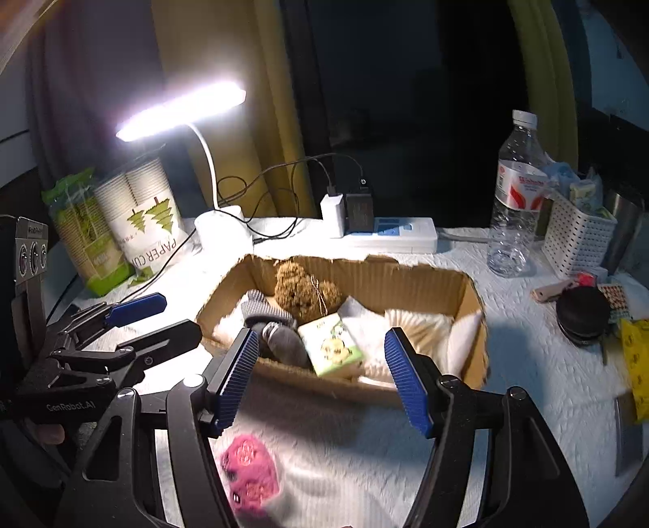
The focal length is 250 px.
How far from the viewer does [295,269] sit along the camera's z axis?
268 mm

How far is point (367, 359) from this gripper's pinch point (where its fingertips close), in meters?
0.112

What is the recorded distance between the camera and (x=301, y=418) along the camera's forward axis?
19.5 cm

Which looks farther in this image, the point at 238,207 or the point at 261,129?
the point at 261,129

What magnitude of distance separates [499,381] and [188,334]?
0.265 m

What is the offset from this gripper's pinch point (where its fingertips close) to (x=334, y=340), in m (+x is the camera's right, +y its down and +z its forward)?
(0.011, 0.034, 0.099)

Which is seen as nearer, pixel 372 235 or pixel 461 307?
pixel 461 307

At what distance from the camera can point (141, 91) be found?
37.5cm

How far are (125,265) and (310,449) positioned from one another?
48.6 centimetres

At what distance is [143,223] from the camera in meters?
0.359

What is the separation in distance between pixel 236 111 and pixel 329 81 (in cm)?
32.3

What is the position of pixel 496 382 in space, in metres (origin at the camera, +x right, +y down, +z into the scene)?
(0.170, 0.113, 0.179)

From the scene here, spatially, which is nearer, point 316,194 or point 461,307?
point 461,307

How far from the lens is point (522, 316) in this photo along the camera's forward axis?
22.7 centimetres

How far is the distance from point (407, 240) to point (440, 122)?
513mm

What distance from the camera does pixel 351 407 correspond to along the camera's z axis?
0.197 m

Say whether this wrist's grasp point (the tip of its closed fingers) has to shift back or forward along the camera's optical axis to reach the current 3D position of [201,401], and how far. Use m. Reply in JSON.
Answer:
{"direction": "back", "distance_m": 0.063}

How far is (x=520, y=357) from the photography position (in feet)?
0.619

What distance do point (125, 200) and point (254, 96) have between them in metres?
0.343

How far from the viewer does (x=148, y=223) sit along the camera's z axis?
366mm

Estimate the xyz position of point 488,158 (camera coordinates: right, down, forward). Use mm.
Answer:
(540, -346, 618)

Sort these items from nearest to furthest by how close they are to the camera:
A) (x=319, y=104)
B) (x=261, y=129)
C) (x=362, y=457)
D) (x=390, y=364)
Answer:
(x=390, y=364)
(x=362, y=457)
(x=261, y=129)
(x=319, y=104)

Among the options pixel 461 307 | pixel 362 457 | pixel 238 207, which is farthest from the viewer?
pixel 238 207

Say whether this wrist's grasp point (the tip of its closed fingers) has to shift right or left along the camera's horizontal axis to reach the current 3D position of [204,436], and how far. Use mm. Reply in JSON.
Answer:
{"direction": "left", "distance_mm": 35}

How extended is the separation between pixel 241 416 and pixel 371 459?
0.126 meters

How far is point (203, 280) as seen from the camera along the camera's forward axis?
38.2 centimetres

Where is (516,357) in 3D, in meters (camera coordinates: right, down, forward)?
(0.207, 0.097, 0.191)
